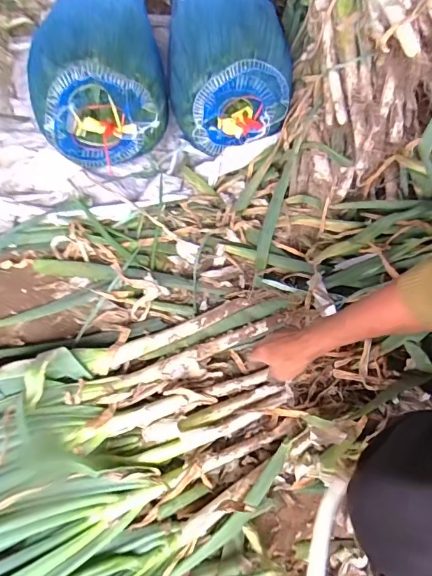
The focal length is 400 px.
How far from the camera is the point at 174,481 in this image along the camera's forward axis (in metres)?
0.60

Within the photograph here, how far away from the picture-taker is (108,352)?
721 mm

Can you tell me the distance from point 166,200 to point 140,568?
2.225 feet

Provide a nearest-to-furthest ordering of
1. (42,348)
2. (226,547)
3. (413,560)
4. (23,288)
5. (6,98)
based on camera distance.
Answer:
1. (413,560)
2. (226,547)
3. (42,348)
4. (23,288)
5. (6,98)

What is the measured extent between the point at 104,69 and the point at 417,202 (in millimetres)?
642

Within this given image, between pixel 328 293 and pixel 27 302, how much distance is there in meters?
0.60

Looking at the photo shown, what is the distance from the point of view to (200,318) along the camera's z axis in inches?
29.45

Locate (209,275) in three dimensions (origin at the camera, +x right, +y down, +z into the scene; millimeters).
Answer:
(-12, -24, 800)

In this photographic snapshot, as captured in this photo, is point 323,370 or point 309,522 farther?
point 323,370

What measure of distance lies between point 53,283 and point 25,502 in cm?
41.6

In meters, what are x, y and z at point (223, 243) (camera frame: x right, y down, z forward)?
(0.016, -0.089, 0.831)

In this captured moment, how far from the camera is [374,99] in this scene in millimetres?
782

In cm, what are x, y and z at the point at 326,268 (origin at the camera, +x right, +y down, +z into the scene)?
(21.5, -3.5, 76.9)

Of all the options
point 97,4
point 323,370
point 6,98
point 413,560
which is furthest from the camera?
point 6,98

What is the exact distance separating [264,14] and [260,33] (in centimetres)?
11.7

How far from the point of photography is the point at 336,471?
1.930 feet

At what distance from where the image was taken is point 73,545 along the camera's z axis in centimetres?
56.8

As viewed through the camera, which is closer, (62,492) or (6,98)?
(62,492)

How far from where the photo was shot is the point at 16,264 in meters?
0.86

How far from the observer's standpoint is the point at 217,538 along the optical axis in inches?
22.32

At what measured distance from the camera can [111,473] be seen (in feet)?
1.97

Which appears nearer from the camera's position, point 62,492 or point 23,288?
point 62,492

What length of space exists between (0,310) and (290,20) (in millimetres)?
955
